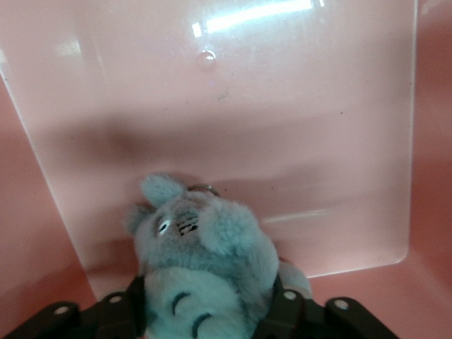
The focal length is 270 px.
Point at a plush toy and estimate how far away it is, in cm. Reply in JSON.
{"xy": [210, 266], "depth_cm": 11.3}
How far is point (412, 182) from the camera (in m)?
0.165
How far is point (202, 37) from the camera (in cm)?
13.9
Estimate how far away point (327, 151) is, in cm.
15.9
